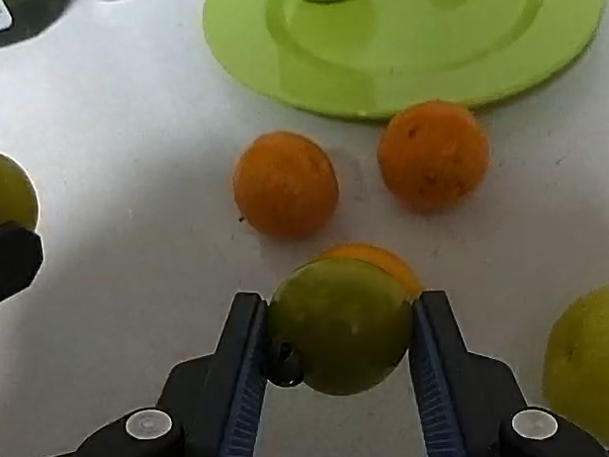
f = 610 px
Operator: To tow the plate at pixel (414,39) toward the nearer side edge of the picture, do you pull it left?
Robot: no
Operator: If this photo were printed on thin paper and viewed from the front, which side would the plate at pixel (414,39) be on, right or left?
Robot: right
